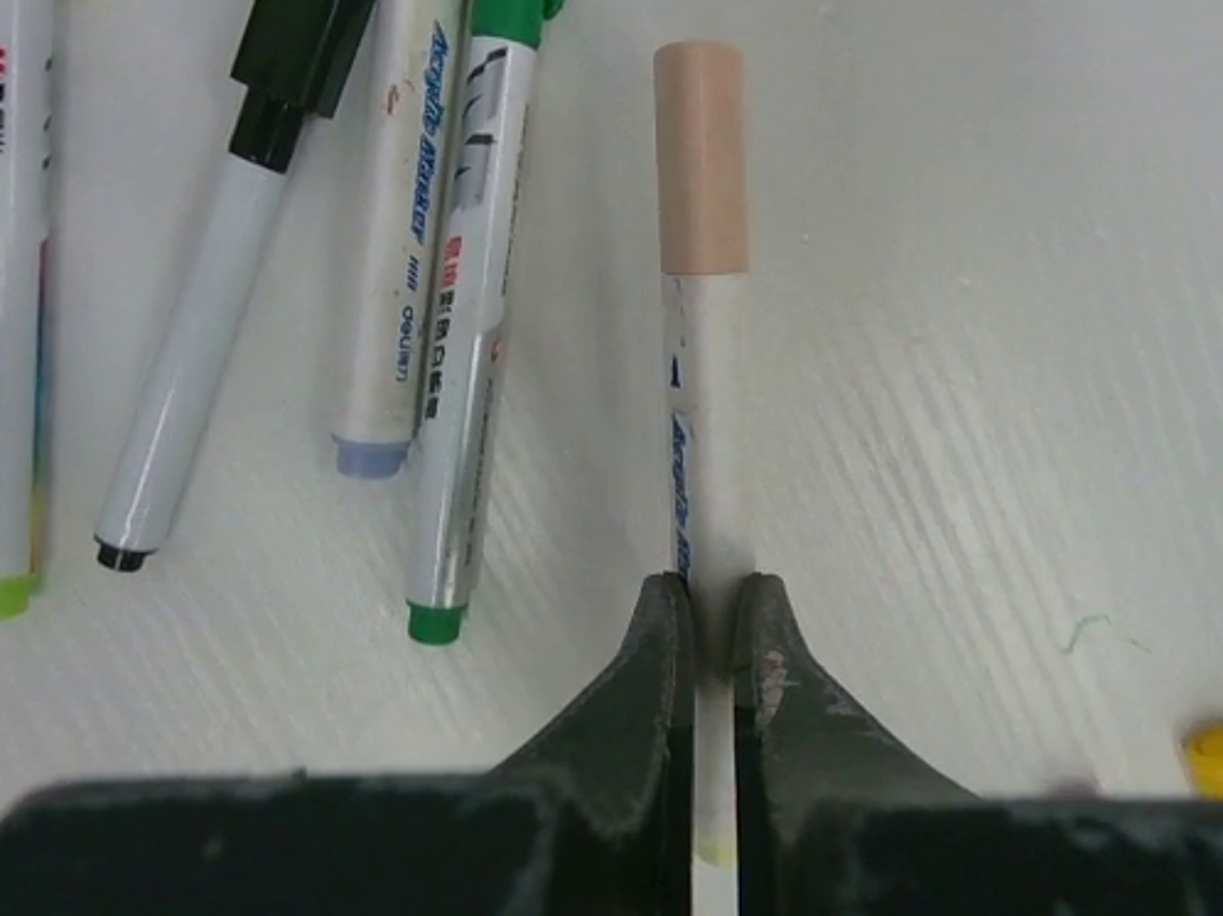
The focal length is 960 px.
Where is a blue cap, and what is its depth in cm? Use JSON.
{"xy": [372, 462], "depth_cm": 15.7}
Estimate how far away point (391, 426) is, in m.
0.156
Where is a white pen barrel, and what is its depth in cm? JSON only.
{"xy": [175, 396], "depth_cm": 15.3}
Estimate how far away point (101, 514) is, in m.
0.156
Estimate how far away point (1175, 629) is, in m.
0.188
